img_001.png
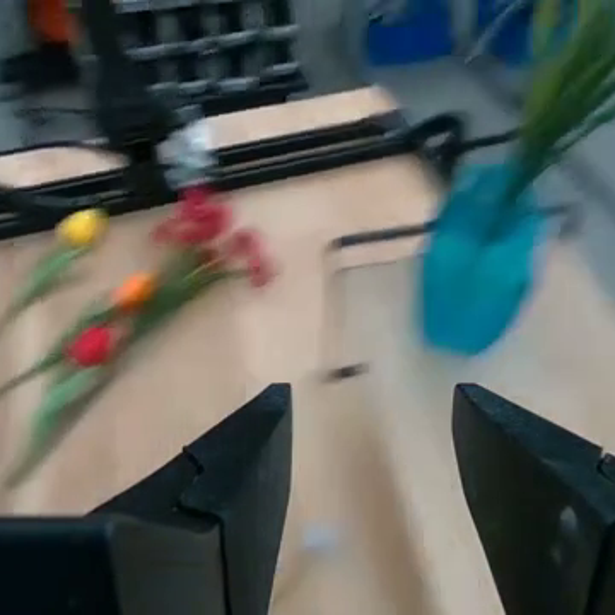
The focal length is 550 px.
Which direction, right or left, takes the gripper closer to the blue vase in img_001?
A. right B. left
A
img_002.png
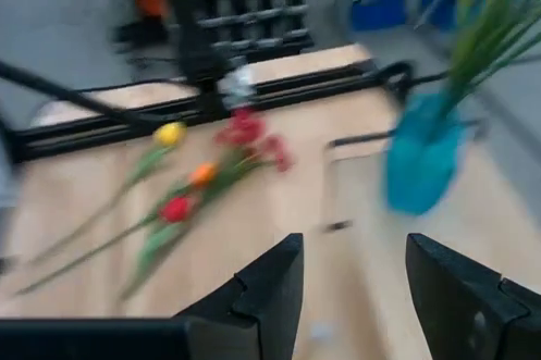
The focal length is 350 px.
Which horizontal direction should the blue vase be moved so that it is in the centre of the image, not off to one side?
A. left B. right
A
